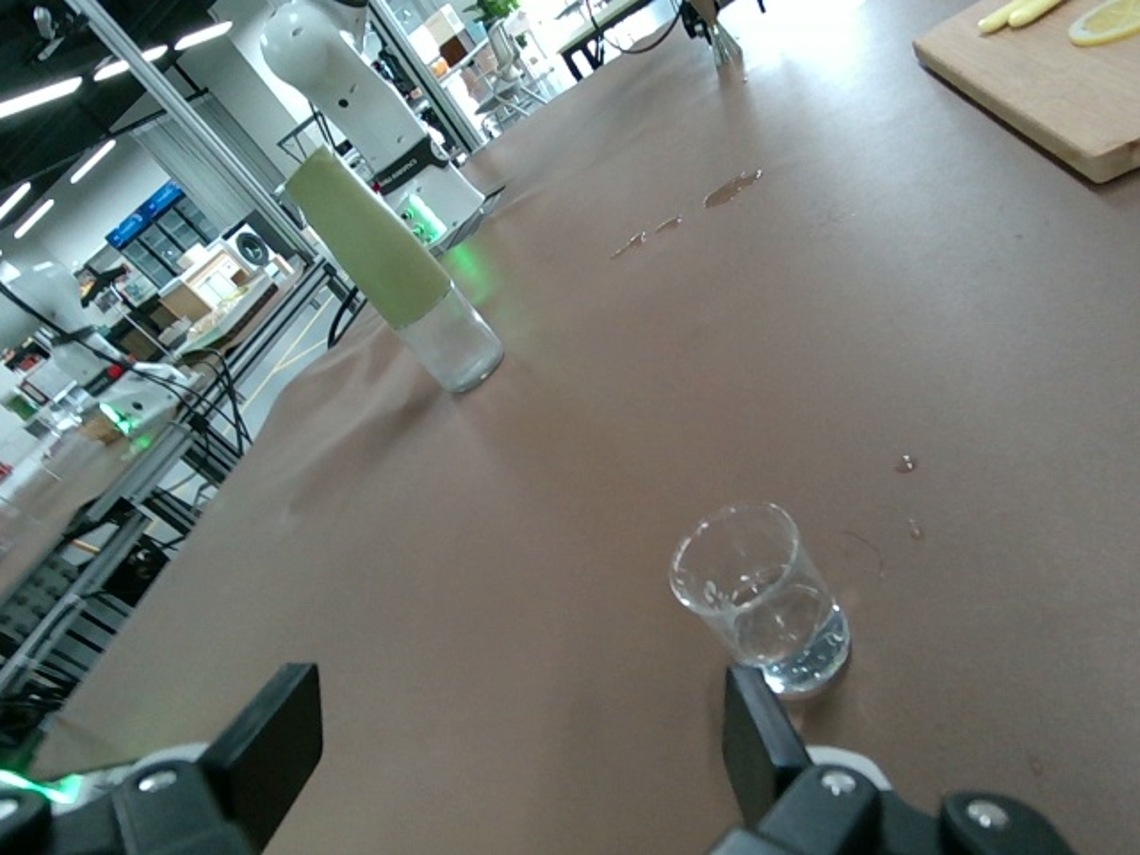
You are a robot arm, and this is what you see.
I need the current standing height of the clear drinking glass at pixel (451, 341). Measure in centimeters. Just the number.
6.8
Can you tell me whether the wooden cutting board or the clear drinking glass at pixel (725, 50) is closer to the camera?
wooden cutting board
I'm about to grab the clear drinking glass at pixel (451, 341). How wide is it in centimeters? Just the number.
7.1
